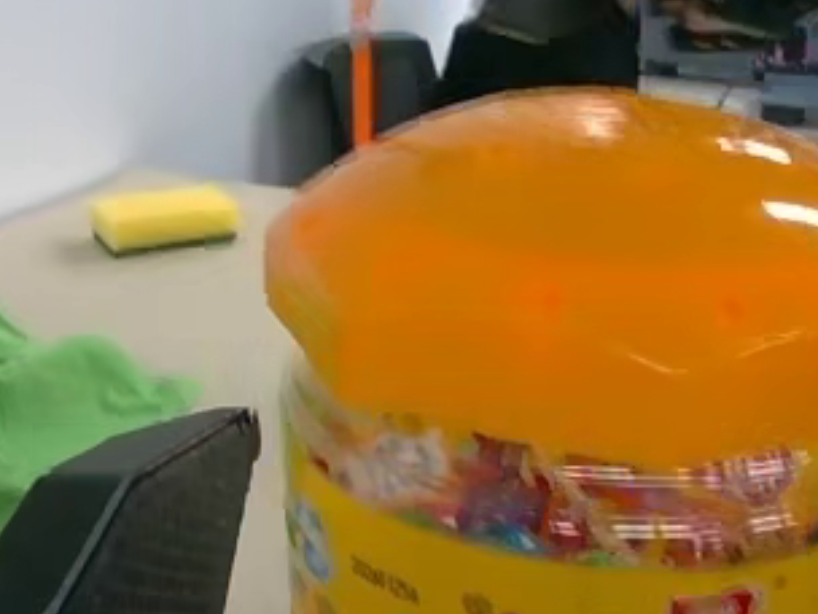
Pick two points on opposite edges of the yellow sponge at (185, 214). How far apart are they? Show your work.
True size ≈ 10.2 cm
Edges: (93, 227), (237, 208)
Apparent size = √((237 − 93)² + (227 − 208)²) = 145 px
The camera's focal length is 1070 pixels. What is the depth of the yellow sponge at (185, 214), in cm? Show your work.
Depth = focal length × true size ÷ apparent size = 1070 × 10.2 ÷ 145 = 75.3 cm
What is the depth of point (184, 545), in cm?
8.2
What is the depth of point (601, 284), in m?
0.164
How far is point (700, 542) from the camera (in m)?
0.175
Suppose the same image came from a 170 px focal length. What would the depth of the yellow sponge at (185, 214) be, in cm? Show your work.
Depth = focal length × true size ÷ apparent size = 170 × 10.2 ÷ 145 = 12.0 cm
